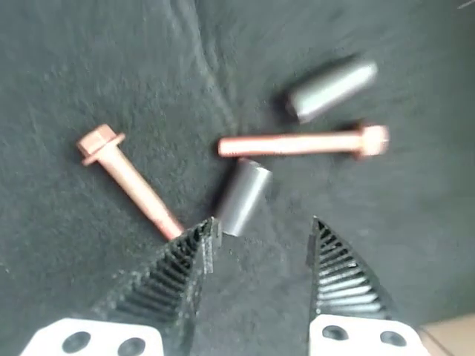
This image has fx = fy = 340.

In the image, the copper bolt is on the left.
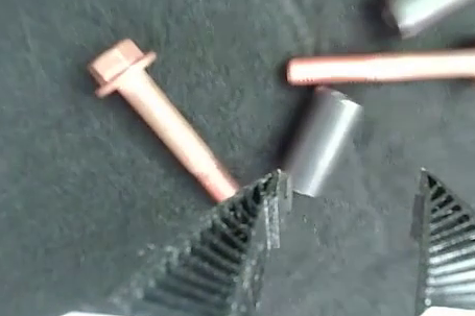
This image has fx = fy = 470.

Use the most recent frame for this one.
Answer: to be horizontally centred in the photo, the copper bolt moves right.
